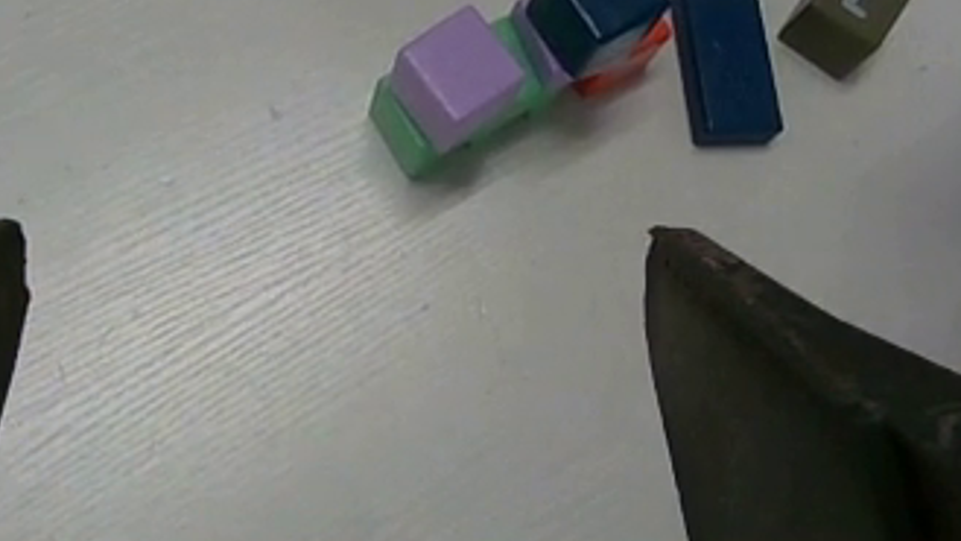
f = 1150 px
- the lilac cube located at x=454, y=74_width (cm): 4
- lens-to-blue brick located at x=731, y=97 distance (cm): 41
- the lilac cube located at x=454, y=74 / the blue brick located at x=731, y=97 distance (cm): 12
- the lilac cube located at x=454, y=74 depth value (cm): 35
